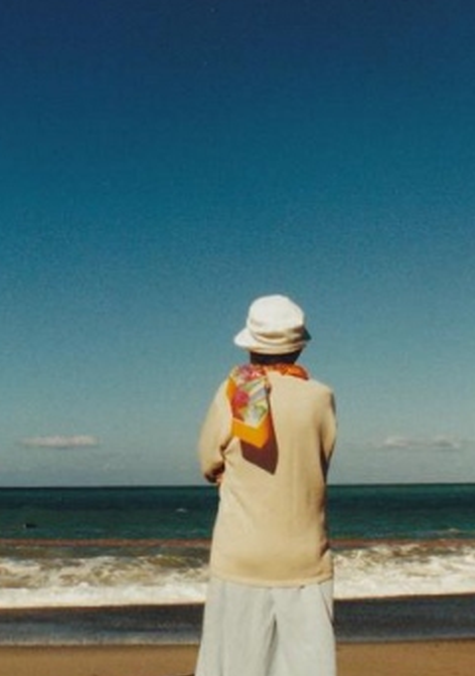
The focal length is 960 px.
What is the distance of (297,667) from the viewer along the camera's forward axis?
370 centimetres

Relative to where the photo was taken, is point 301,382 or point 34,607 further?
point 34,607

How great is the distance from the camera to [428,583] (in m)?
14.8

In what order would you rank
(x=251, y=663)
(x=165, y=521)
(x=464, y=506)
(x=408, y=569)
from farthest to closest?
(x=464, y=506) > (x=165, y=521) > (x=408, y=569) > (x=251, y=663)

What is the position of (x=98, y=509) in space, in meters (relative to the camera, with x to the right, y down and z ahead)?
(-7.38, 9.15, 50.06)

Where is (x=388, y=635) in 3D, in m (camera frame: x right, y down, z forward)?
(1.62, 3.19, 10.12)

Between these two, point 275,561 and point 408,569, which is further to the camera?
point 408,569

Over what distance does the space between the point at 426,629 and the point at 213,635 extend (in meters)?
7.51

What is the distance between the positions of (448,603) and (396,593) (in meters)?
1.13

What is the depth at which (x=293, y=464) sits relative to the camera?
374 centimetres

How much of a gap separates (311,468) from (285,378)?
0.37 m

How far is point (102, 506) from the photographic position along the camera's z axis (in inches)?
2171

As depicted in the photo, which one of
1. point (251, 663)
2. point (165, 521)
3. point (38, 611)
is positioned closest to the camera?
point (251, 663)

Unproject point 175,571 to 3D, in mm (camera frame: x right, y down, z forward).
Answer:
(-998, 3791, 15266)

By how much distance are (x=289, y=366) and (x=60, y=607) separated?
361 inches

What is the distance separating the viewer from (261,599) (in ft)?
12.1

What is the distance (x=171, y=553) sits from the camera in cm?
1843

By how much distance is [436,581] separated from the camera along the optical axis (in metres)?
15.0

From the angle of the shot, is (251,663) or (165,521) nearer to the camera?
(251,663)

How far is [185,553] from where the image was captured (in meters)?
18.4

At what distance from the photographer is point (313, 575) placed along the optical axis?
3730mm

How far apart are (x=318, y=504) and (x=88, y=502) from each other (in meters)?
61.4

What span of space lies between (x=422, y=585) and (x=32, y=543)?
446 inches
